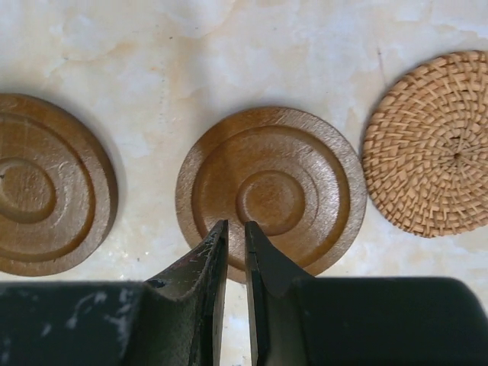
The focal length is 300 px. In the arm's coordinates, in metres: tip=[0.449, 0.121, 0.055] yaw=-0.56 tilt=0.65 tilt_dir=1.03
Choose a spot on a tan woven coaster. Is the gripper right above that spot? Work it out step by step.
Tan woven coaster: at (425, 148)
Where the gripper would land: (237, 209)
Offset right in the image ≈ 0.108 m
Offset up in the image ≈ 0.037 m
Image right, in the arm's axes = (cos(yaw), sin(yaw)) = (cos(-0.56), sin(-0.56)) = (0.847, -0.531)
Image up, in the arm's axes = (-sin(yaw), cos(yaw)) = (0.531, 0.847)
Move = offset right × image right + offset up × image up = 0.108 × (0.847, -0.531) + 0.037 × (0.531, 0.847) = (0.111, -0.026) m
Goal = tip + move = (0.449, 0.121) + (0.111, -0.026) = (0.560, 0.095) m
Distance to move = √(0.111² + (-0.026)²) = 0.114 m
Lined up (within 0.02 m)? 0.114 ≥ 0.02, so no
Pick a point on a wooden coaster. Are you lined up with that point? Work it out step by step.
Wooden coaster: at (273, 167)
Where the gripper would land: (237, 209)
Offset right in the image ≈ 0.020 m
Offset up in the image ≈ 0.025 m
Image right, in the arm's axes = (cos(yaw), sin(yaw)) = (cos(-0.56), sin(-0.56)) = (0.847, -0.531)
Image up, in the arm's axes = (-sin(yaw), cos(yaw)) = (0.531, 0.847)
Move = offset right × image right + offset up × image up = 0.020 × (0.847, -0.531) + 0.025 × (0.531, 0.847) = (0.030, 0.011) m
Goal = tip + move = (0.449, 0.121) + (0.030, 0.011) = (0.479, 0.132) m
Distance to move = √(0.030² + 0.011²) = 0.032 m
Lined up (within 0.02 m)? 0.032 ≥ 0.02, so no
